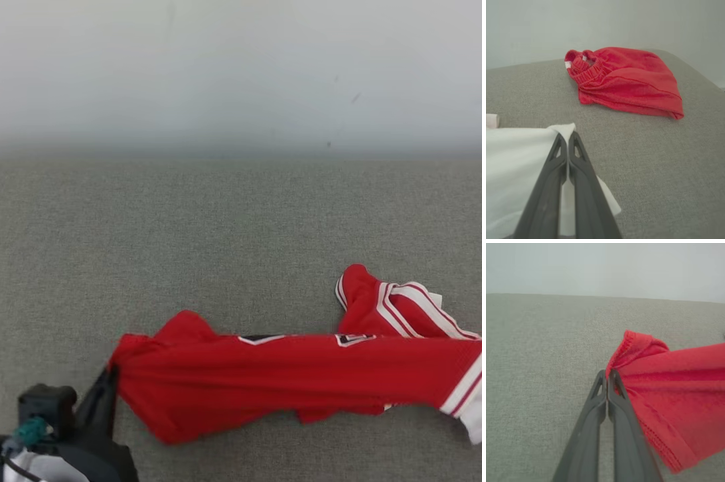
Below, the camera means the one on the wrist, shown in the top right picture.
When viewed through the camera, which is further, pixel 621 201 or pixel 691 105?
pixel 691 105

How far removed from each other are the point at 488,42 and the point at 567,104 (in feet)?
1.312

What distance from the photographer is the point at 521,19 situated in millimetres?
417

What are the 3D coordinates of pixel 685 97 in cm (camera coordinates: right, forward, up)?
(12.9, 29.5, 3.5)

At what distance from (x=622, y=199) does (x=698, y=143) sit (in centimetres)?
12.4

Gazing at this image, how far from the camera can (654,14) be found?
0.524 m

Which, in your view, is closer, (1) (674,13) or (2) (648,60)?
(2) (648,60)

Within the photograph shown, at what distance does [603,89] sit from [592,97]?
1.9 cm

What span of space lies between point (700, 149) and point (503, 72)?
1.237ft

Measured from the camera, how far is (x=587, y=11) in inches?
18.07

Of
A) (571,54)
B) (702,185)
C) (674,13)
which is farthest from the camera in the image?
(674,13)

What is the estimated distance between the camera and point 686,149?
0.217 metres

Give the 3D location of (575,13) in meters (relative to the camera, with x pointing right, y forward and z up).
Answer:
(-0.085, 0.453, 0.303)

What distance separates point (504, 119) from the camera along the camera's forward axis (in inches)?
8.41

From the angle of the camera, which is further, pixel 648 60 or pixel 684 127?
pixel 648 60

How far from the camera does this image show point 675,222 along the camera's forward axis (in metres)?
0.163

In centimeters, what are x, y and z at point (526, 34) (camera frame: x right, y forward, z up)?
(-23.3, 44.6, 25.4)

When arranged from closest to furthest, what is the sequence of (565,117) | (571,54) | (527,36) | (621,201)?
1. (621,201)
2. (565,117)
3. (571,54)
4. (527,36)

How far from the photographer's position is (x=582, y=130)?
0.214 m

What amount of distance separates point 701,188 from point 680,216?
40 millimetres

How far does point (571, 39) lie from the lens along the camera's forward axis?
49.6 cm

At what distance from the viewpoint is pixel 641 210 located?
164mm

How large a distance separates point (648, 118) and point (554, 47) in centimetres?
40.5
